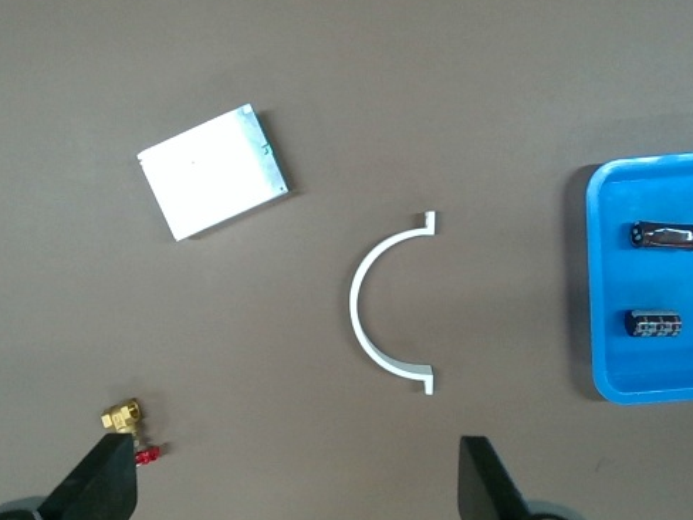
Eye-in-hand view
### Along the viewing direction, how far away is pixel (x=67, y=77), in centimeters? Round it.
about 59 centimeters

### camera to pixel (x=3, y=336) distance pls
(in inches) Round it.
about 24 inches

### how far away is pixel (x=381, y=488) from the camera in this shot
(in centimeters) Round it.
about 64 centimeters

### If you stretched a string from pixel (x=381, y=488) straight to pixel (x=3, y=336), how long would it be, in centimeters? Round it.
about 47 centimeters

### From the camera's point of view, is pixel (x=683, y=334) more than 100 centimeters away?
nope

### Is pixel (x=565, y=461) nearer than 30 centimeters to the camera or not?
nope

